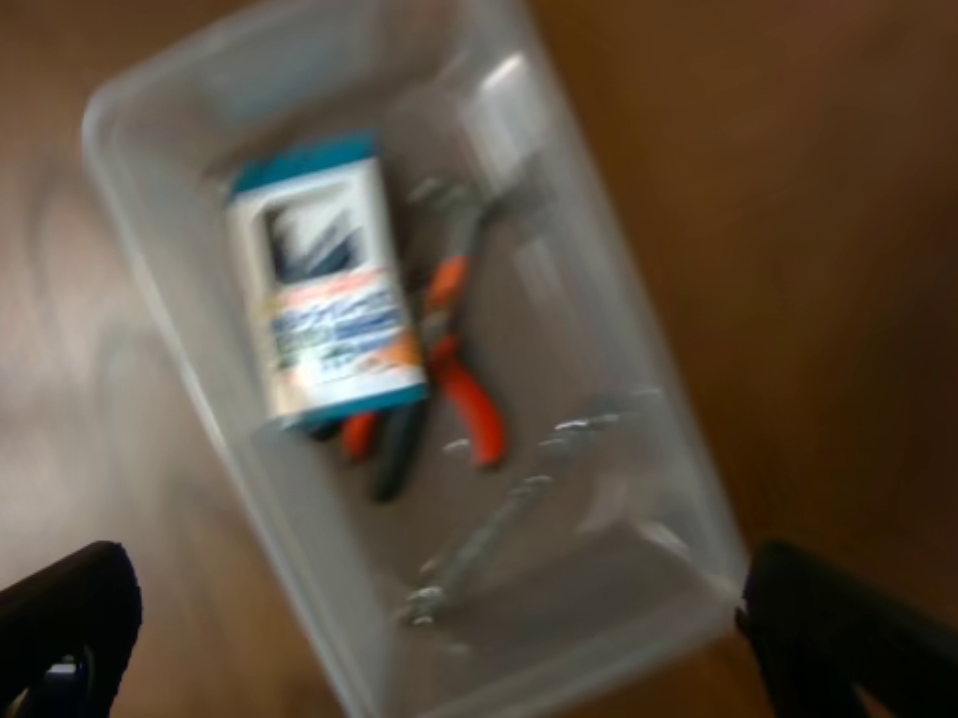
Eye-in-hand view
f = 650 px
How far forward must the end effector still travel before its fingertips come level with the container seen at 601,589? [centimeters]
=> 22.1
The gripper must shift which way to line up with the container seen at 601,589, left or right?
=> right
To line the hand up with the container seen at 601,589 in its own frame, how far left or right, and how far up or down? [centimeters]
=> right: 10.1, down: 21.4
